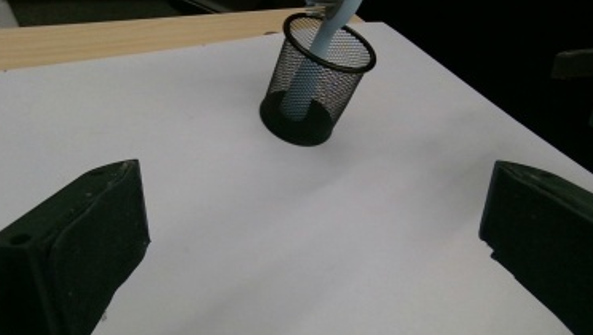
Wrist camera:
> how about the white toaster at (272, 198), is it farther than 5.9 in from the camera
I don't see any white toaster in this image.
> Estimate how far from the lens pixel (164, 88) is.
Looks like 13.7 in.
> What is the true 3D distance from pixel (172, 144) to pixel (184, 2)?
32.5 in or so.
